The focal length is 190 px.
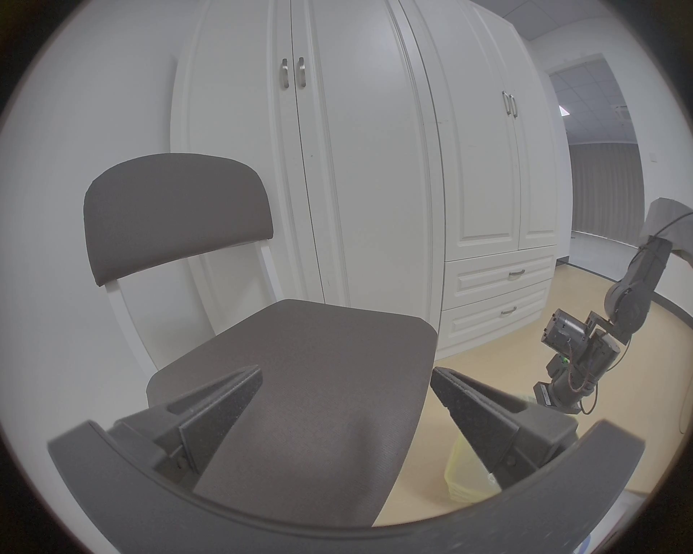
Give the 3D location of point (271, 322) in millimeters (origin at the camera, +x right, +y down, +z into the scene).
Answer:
(-147, 87, 352)

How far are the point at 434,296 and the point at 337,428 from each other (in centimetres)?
56.1

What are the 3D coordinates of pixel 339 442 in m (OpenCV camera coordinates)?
(-0.006, 0.145, 0.131)

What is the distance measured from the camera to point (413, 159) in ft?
1.50

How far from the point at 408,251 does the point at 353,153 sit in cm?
32.1

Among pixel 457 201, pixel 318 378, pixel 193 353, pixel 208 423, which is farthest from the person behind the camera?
pixel 457 201

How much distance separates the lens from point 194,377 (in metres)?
0.20

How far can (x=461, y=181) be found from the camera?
491 mm

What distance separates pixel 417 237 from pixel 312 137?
0.41m

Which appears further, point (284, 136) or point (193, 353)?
point (284, 136)

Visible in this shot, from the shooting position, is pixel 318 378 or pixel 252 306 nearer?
pixel 318 378

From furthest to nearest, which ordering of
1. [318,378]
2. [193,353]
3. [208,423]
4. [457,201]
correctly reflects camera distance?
[457,201]
[193,353]
[318,378]
[208,423]

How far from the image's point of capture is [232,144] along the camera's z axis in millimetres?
384

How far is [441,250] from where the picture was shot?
1.821 feet

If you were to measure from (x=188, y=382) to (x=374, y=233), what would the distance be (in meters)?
0.52

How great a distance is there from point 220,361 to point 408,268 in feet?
1.73

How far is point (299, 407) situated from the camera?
0.556ft

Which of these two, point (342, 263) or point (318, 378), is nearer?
point (318, 378)

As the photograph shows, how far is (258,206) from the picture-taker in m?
0.40

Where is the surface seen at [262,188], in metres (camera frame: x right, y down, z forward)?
(-0.204, -0.221, 0.410)

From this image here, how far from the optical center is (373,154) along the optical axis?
0.44 m

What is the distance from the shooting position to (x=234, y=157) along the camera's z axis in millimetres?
397

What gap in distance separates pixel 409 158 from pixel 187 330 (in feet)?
3.31
